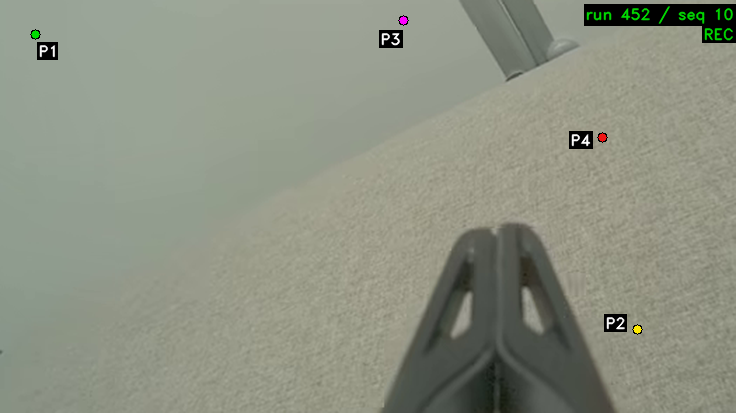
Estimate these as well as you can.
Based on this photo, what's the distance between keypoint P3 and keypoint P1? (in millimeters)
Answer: 442 millimetres.
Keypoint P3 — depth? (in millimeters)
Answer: 782 millimetres.
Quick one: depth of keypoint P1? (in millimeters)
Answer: 876 millimetres.
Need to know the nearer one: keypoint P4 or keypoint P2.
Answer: Keypoint P2.
